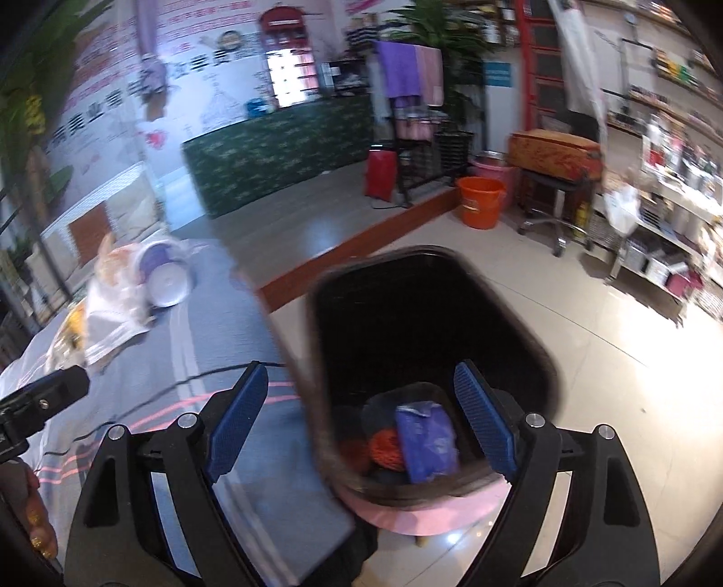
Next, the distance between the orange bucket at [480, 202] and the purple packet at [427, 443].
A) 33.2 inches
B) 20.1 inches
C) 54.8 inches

C

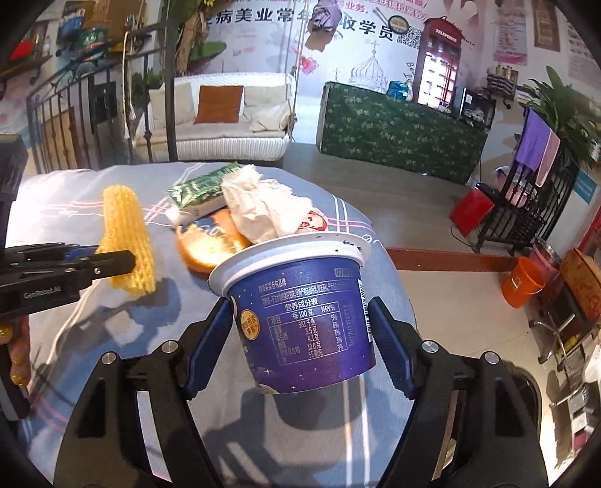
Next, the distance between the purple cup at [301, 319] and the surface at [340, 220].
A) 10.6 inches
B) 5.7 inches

A

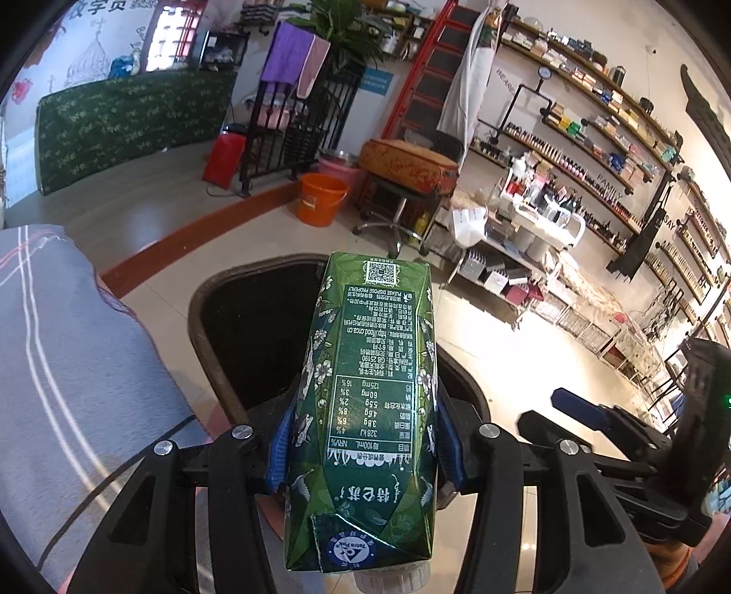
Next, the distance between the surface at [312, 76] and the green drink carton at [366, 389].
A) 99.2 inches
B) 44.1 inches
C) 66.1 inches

C

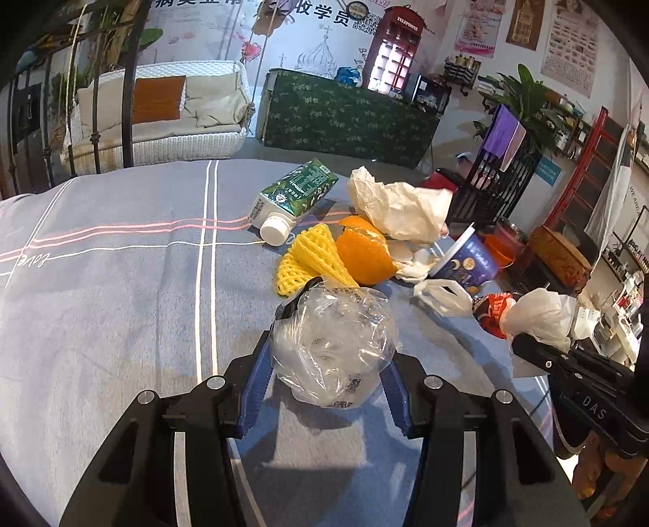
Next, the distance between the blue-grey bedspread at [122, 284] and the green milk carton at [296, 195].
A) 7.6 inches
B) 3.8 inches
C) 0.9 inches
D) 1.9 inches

A

